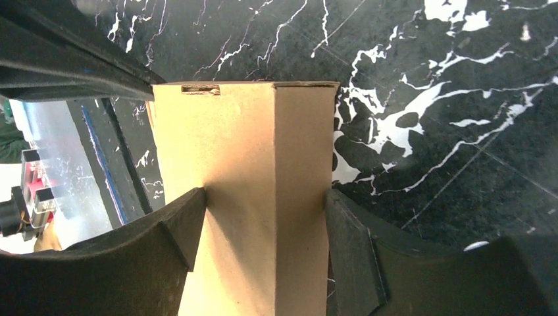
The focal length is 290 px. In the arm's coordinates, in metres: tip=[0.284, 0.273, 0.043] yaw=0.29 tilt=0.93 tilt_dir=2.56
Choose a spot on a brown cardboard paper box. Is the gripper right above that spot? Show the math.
Brown cardboard paper box: pixel (243, 133)
Going straight down, the gripper lands at: (264, 194)
Error right in the picture ≈ 0.009 m, after correcting for the viewing angle (in raw pixels, the point is left of the landing spot)
Error up in the picture ≈ 0.035 m
Picture right, in the arm's axes = (cos(yaw), sin(yaw)) = (cos(0.29), sin(0.29)) = (0.958, 0.286)
Picture up, in the arm's axes = (-sin(yaw), cos(yaw)) = (-0.286, 0.958)
Move = error right × picture right + error up × picture up = 0.009 × (0.958, 0.286) + 0.035 × (-0.286, 0.958) = (-0.001, 0.036) m
New position = tip + move = (0.284, 0.273) + (-0.001, 0.036) = (0.283, 0.309) m
Length of the move = √((-0.001)² + 0.036²) = 0.036 m
Lined up (within 0.02 m)? 0.036 ≥ 0.02, so no
